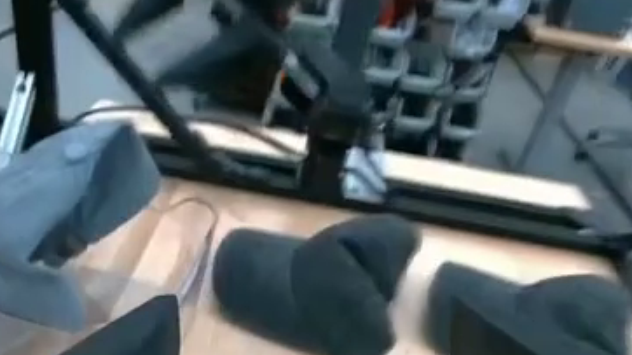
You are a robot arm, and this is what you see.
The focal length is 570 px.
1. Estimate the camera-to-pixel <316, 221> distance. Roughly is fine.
Approx. 68 centimetres
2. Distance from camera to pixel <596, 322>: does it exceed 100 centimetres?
No
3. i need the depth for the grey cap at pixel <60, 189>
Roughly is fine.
Approx. 36 centimetres
